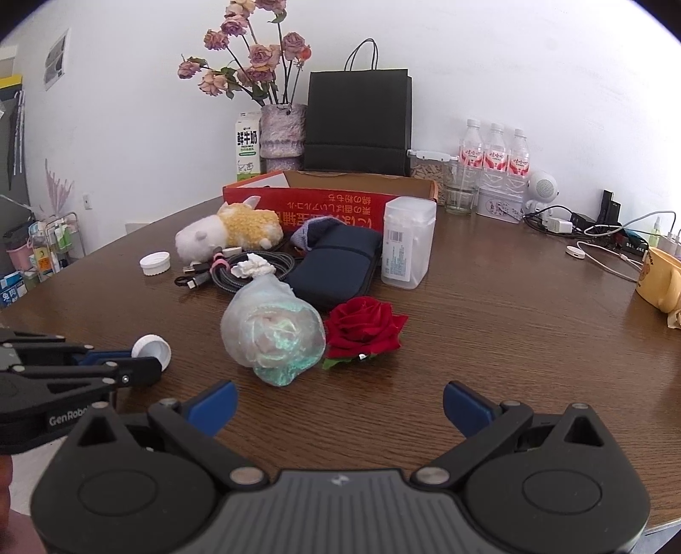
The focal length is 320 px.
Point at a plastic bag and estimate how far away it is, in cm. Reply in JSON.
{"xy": [273, 333], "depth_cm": 17.7}
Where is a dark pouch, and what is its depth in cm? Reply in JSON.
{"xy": [336, 272], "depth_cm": 28.2}
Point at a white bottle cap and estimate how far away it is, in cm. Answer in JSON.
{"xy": [150, 347], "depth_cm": 18.8}
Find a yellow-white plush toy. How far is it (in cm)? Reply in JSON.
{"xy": [242, 226], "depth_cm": 36.2}
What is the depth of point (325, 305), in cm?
26.6
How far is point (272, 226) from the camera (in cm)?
36.6
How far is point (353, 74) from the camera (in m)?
0.60
